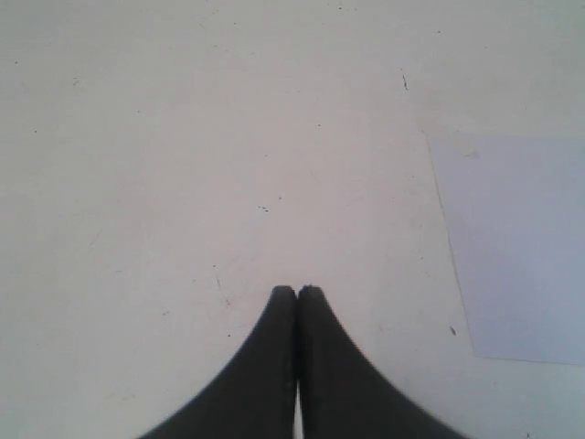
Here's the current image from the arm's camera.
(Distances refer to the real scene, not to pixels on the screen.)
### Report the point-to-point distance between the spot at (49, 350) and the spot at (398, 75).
15.4 inches

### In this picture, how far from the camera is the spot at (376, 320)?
10.1 inches

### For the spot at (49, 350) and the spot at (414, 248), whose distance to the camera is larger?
the spot at (414, 248)

